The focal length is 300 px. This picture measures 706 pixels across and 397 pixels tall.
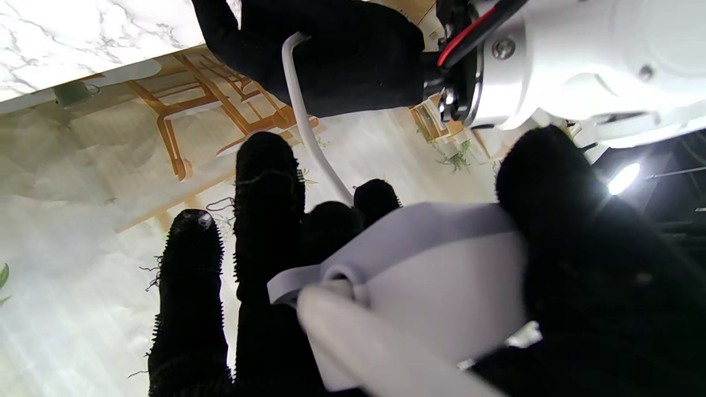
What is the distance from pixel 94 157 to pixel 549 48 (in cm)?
71.3

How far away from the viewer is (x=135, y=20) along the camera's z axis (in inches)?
13.49

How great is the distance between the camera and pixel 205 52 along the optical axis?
0.762 metres

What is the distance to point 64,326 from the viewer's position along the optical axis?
1.568 feet

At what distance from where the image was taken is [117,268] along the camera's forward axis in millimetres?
523

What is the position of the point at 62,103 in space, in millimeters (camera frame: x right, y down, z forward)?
(-557, -194, 584)

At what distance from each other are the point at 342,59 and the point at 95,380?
0.618 m

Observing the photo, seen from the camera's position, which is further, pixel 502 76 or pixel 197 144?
pixel 197 144

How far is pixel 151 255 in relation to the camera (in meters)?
0.546

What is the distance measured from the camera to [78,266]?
506mm

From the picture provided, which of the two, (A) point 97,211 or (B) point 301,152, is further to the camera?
(B) point 301,152

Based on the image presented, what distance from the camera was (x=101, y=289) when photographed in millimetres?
507

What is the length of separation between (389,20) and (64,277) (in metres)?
0.634

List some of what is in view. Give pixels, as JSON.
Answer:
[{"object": "power strip", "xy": [440, 276]}]

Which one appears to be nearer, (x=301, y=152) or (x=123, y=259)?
(x=123, y=259)

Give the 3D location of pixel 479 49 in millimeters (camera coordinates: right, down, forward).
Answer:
(72, -82, 162)

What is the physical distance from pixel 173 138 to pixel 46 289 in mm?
337

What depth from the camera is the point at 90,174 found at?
555mm
